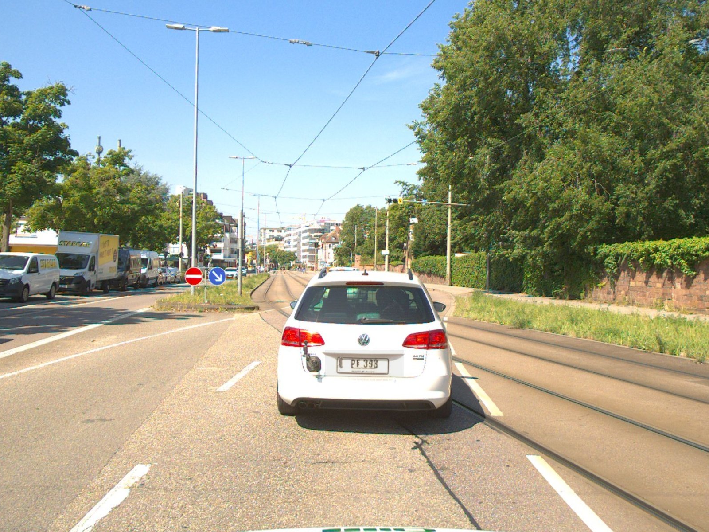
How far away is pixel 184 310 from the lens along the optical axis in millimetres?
22814

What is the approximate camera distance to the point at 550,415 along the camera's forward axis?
24.3 ft

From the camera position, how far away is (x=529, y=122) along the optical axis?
35.7 meters

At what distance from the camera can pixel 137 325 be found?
17.0 m

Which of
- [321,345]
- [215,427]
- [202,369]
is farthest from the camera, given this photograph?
[202,369]

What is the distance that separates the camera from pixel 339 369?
6078 mm

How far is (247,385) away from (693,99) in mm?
28813

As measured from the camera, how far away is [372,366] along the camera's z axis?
6.10 meters

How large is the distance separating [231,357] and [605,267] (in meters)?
22.9

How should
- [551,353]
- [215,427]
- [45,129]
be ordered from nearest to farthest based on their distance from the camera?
[215,427] → [551,353] → [45,129]

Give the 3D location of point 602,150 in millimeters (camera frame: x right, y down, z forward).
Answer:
(10823, -4805, 31424)

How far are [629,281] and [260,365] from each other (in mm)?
23422

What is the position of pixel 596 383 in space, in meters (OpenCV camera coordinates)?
(3.12, 1.45, 9.32)

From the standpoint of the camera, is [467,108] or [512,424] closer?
[512,424]

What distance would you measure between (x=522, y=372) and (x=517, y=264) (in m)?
34.4

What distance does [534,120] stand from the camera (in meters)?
37.0

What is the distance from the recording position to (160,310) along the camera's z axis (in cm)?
2234

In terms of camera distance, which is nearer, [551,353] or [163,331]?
[551,353]

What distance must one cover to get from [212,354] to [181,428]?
5359 millimetres

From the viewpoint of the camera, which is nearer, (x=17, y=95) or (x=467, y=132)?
(x=17, y=95)

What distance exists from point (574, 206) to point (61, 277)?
22816 mm

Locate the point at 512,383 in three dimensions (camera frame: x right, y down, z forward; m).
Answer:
(2.04, 1.45, 9.34)

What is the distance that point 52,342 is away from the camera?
13375 millimetres
